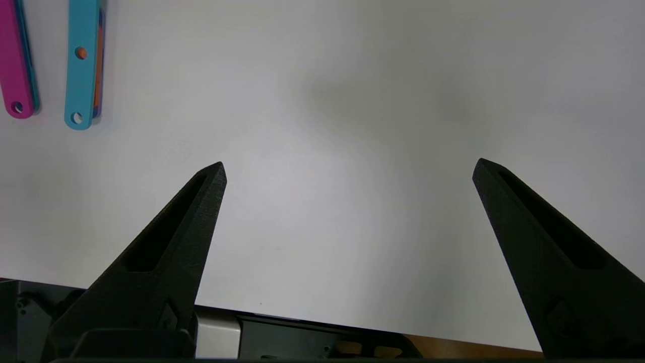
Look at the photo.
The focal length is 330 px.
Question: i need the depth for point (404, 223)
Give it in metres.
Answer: 0.291

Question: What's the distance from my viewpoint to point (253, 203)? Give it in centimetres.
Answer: 28.7

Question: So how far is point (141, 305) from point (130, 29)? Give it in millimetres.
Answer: 264

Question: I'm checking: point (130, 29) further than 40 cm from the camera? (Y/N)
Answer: N.

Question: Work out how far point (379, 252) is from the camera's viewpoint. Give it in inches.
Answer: 11.7

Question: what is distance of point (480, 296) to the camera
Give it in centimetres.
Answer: 30.7

